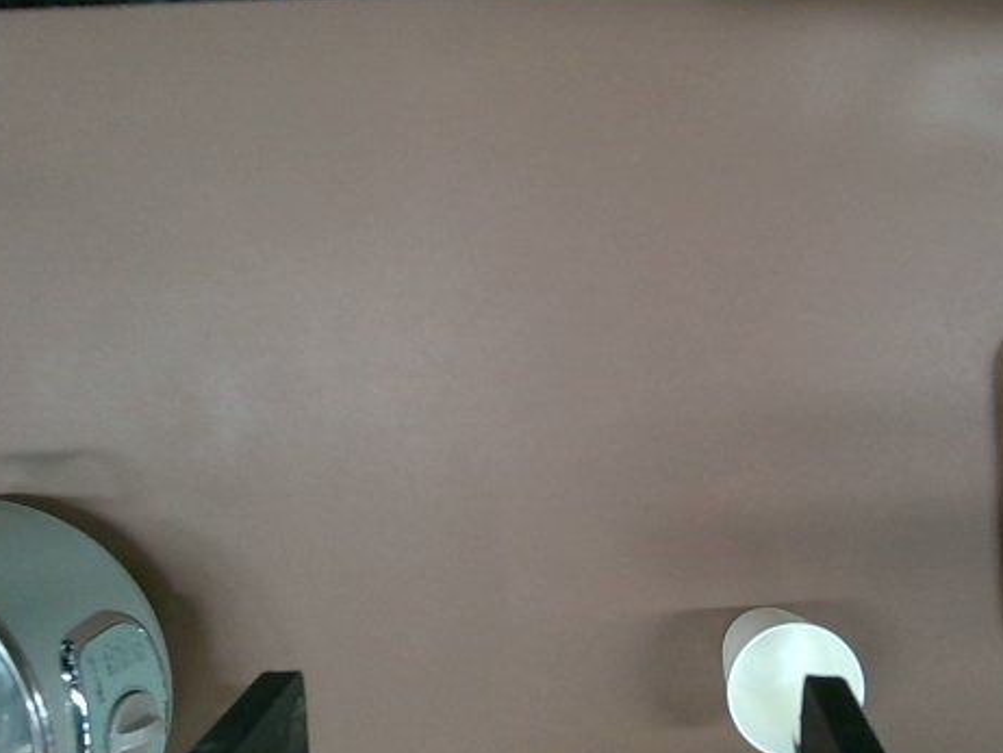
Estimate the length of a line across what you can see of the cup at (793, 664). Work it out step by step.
Physical span: about 7.2 cm
Endpoints: (731, 715), (832, 633)
Span in the image = sqrt((832 - 731)^2 + (715 - 633)^2) = 130 px
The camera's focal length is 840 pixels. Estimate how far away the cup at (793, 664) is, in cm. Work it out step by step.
Depth = focal length * physical span / span in the image = 840 * 7.2 / 130 = 46.5 cm
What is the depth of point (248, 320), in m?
0.55
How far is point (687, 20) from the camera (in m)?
0.55
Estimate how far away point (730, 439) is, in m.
0.55
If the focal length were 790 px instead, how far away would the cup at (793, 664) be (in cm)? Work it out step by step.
Depth = focal length * physical span / span in the image = 790 * 7.2 / 130 = 43.8 cm
